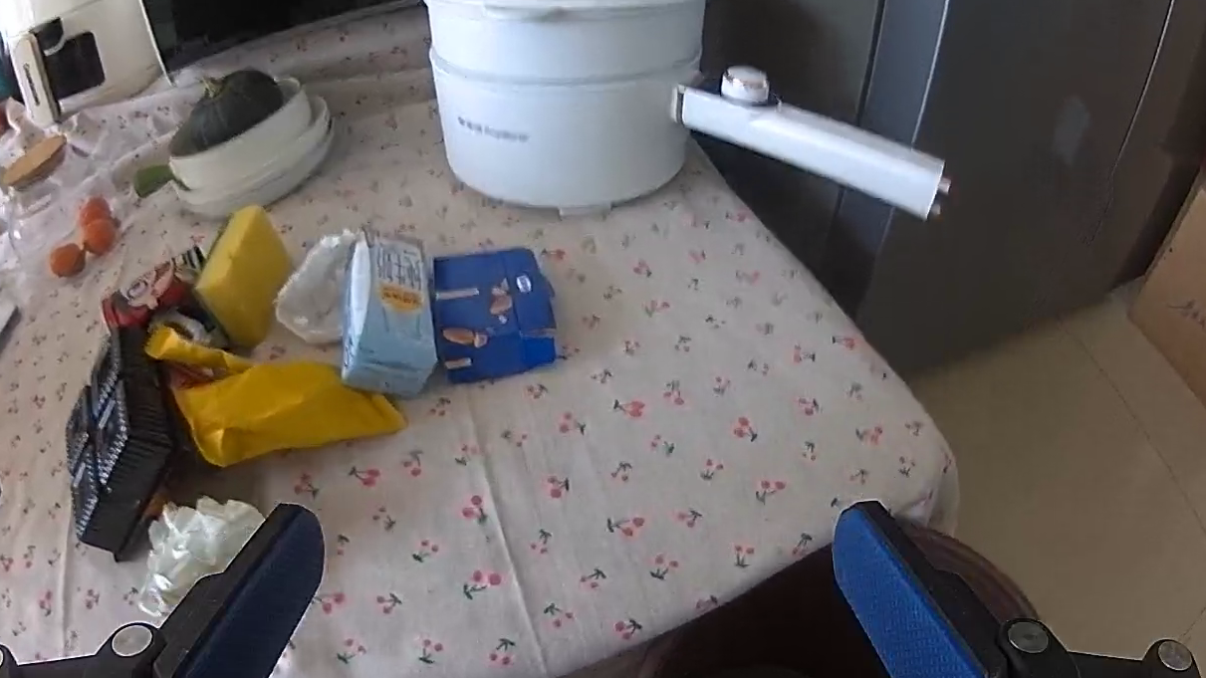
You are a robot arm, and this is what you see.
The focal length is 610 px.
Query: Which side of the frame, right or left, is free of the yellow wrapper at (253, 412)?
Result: right
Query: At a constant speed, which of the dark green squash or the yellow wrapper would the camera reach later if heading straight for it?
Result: the dark green squash
